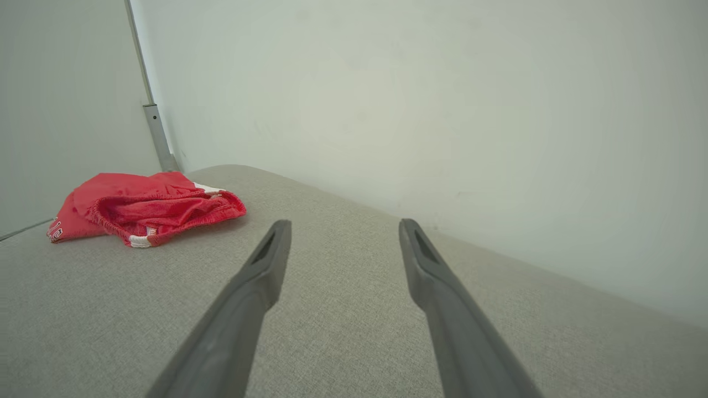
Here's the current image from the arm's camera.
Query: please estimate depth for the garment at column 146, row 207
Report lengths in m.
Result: The camera is 0.314 meters from the garment at column 146, row 207.
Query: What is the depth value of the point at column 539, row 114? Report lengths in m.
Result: Close to 0.397 meters.
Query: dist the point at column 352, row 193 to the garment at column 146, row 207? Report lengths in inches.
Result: My estimate is 16.2 inches.
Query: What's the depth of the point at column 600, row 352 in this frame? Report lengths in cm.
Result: 22.2 centimeters, roughly.
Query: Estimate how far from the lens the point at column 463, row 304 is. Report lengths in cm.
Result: Maybe 6.9 centimeters.
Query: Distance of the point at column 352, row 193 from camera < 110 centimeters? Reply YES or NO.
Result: YES
